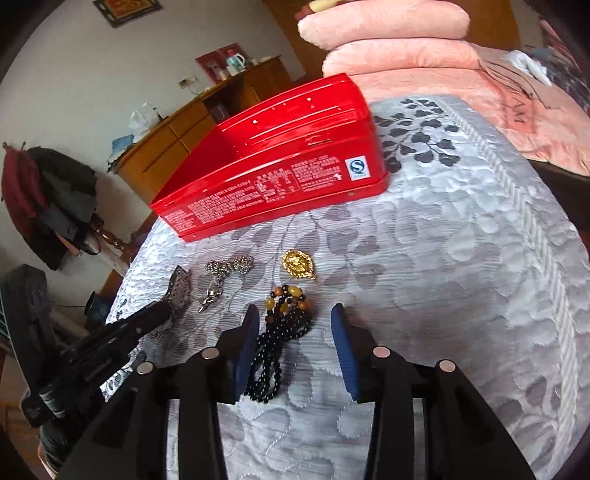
### What's the extra depth of the point at column 374, row 83 beyond the point at column 395, row 247? Use a full sentence.
The depth of the point at column 374, row 83 exceeds that of the point at column 395, row 247 by 40.3 centimeters.

### What's the extra depth of the point at column 185, row 145 beyond the point at column 313, row 274? Use a full sentence.
The depth of the point at column 185, row 145 exceeds that of the point at column 313, row 274 by 125.2 centimeters.

### What's the extra depth of the point at column 330, row 227 beyond the point at column 309, row 411? Use a full sentence.
The depth of the point at column 330, row 227 exceeds that of the point at column 309, row 411 by 7.5 centimeters.

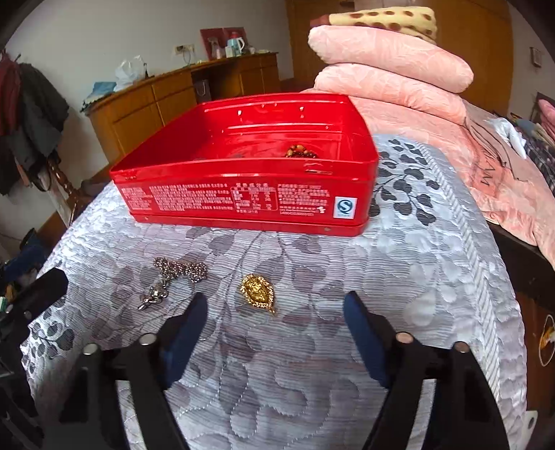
### What's the extra depth of the point at column 191, row 56 beyond the point at column 152, row 306? Use a full sentence.
The depth of the point at column 191, row 56 exceeds that of the point at column 152, row 306 by 152.0 centimeters.

### What's the extra depth of the point at column 148, row 174 beyond the point at column 292, row 400? Use a full sentence.
The depth of the point at column 148, row 174 exceeds that of the point at column 292, row 400 by 6.7 centimeters.

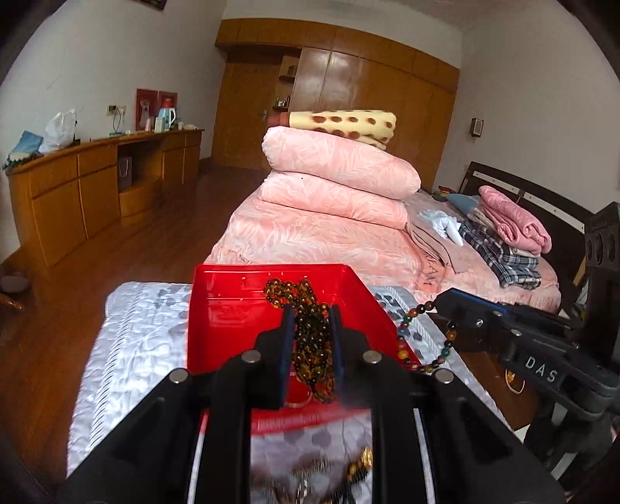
### What's the extra depth of the point at column 490, row 204 beyond the point at column 236, row 248? Use a full sentence.
The depth of the point at column 490, row 204 exceeds that of the point at column 236, row 248 by 19.5 centimeters.

### What's the extra depth of the point at column 261, row 60 beyond the point at column 221, row 256? Use a full sentence.
The depth of the point at column 261, row 60 exceeds that of the point at column 221, row 256 by 207.3 centimeters.

